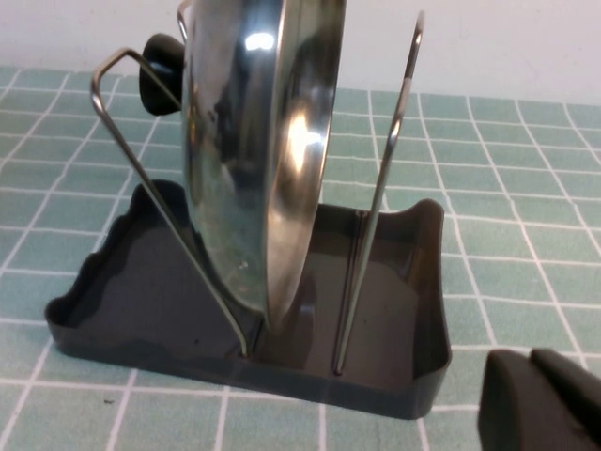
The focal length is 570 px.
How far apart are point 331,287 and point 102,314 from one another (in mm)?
138

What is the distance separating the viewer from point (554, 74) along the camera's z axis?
58.0cm

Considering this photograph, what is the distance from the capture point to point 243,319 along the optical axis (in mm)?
335

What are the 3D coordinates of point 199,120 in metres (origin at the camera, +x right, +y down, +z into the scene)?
(-0.032, -0.038, 0.186)

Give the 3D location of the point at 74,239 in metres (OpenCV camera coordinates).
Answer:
(-0.147, 0.001, 0.376)

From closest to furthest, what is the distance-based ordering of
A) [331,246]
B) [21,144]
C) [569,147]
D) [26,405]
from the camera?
1. [26,405]
2. [331,246]
3. [21,144]
4. [569,147]

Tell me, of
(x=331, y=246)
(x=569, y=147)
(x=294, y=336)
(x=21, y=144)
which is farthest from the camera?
(x=569, y=147)

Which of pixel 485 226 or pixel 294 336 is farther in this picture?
pixel 485 226

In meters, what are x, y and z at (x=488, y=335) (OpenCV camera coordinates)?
(0.114, 0.059, 0.343)

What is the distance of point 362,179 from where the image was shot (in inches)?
18.16

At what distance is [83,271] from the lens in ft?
1.088

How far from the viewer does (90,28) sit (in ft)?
1.803

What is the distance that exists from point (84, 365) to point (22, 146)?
0.771 feet

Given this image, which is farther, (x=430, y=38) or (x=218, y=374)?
(x=430, y=38)

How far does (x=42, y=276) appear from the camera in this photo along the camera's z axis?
13.69 inches

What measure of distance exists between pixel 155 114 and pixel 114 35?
30.2cm

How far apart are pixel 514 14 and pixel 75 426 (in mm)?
507

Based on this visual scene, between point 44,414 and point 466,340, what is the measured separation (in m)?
0.232

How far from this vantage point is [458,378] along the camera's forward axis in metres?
0.317

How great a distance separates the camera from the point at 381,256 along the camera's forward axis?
38.9cm

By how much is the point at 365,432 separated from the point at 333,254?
132mm

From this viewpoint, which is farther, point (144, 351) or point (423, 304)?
point (423, 304)

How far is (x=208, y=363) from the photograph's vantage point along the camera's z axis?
0.957ft
